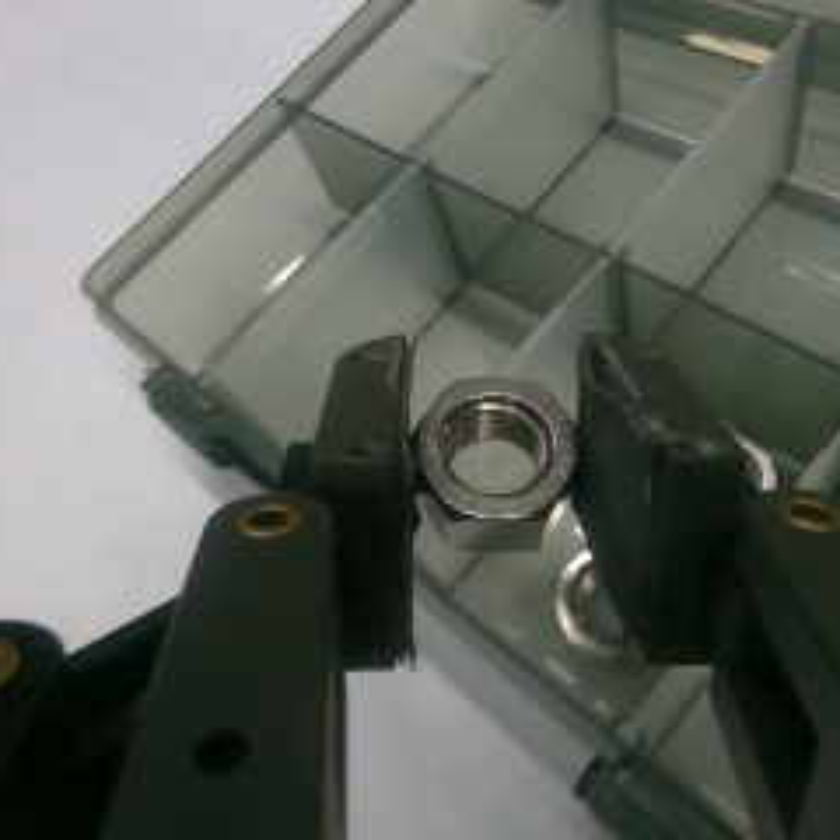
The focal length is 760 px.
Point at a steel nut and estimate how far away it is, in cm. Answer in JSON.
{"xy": [488, 411], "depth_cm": 9.6}
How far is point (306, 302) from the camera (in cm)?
15.3
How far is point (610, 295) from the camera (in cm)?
14.0
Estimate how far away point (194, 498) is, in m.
0.187
